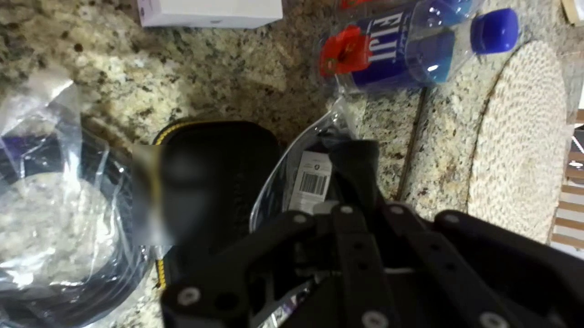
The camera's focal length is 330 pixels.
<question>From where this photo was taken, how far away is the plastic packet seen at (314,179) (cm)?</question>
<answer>32.8</answer>
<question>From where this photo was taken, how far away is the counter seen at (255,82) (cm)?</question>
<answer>31.7</answer>
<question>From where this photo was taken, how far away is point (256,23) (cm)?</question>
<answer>27.9</answer>
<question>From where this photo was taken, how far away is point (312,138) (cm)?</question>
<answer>33.2</answer>
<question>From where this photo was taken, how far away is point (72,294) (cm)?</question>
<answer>22.1</answer>
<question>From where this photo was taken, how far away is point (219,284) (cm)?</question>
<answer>8.8</answer>
